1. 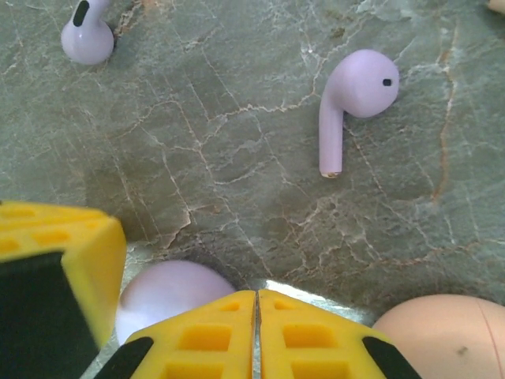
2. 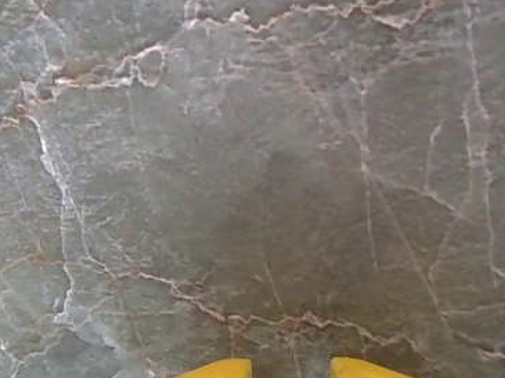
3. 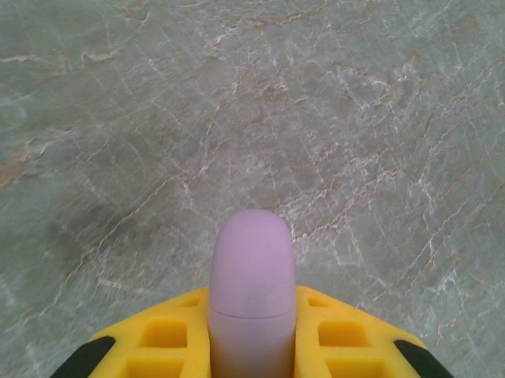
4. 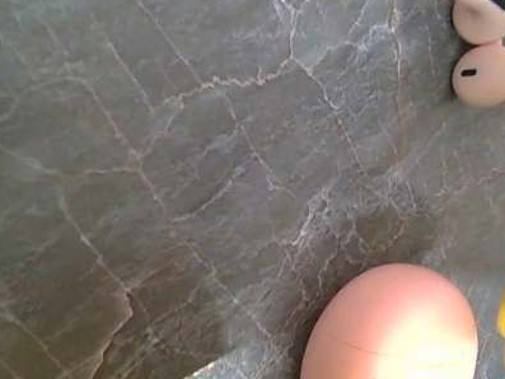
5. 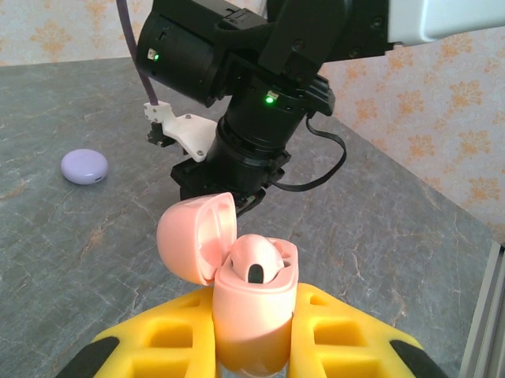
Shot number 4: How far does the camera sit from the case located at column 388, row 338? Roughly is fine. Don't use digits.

one hundred two millimetres

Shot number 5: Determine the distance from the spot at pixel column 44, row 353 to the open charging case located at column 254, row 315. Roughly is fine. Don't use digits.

two hundred fifty-one millimetres

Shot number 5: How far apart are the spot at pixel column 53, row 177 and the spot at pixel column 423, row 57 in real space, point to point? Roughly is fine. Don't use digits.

six hundred fifty-seven millimetres

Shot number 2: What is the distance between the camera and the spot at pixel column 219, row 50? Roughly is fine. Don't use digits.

eighty-two millimetres

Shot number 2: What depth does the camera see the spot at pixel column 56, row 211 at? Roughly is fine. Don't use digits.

ninety-eight millimetres

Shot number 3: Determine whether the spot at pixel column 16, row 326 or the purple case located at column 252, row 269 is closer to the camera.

the purple case located at column 252, row 269

